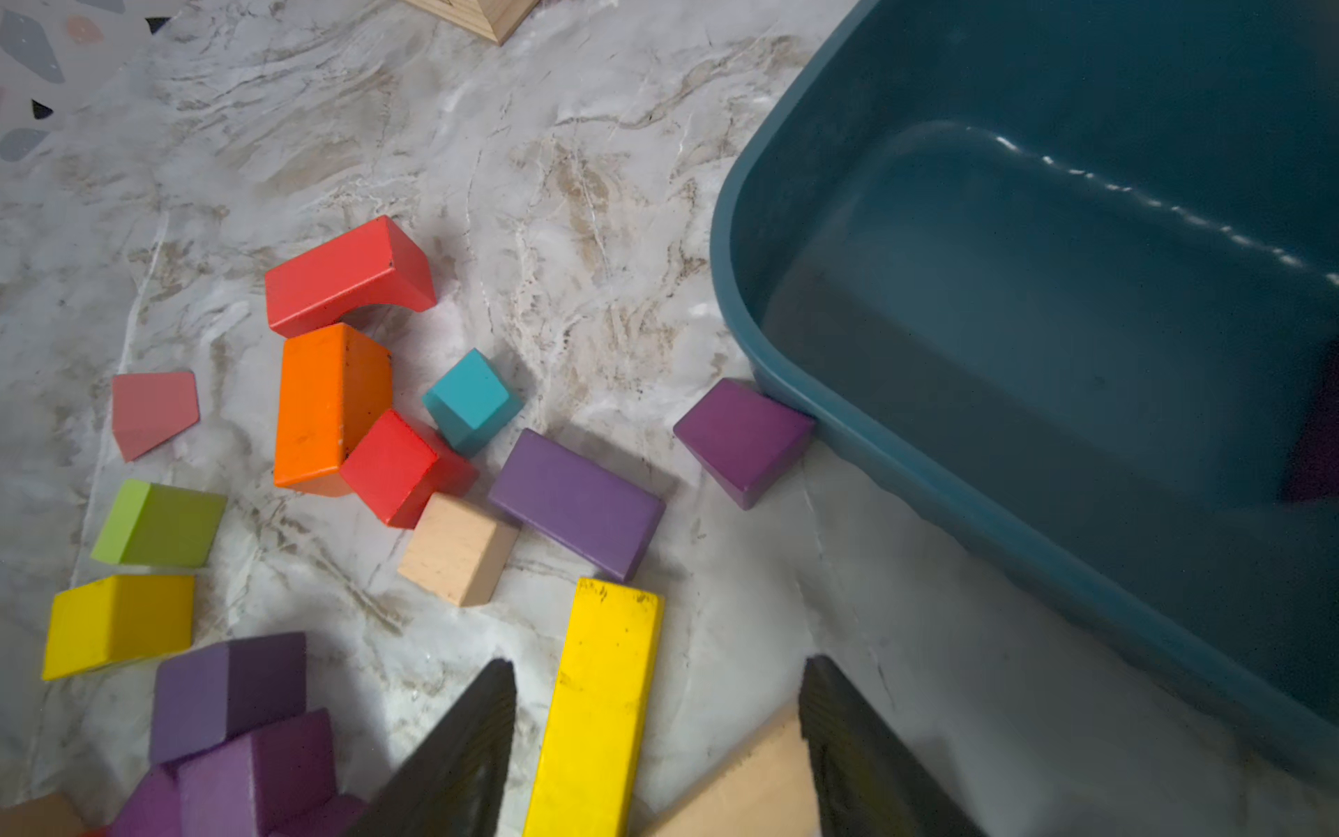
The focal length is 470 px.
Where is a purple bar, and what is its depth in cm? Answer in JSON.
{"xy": [577, 504], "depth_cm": 16.9}
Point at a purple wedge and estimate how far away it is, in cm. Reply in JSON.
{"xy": [743, 439], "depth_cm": 14.8}
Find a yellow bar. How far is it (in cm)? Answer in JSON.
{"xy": [602, 709], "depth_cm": 14.9}
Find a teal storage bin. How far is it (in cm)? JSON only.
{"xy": [730, 305], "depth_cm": 12.1}
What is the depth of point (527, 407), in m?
0.199
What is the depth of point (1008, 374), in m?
0.165
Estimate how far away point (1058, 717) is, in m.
0.139
